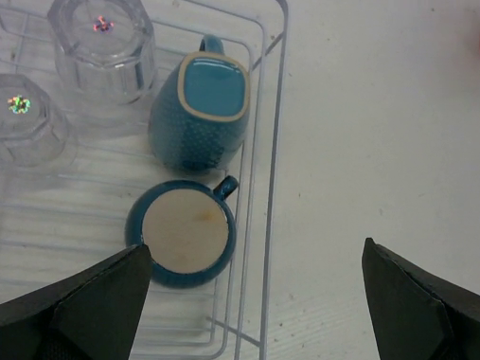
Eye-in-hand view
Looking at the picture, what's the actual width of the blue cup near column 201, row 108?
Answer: 0.067 meters
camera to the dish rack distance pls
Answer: 0.311 meters
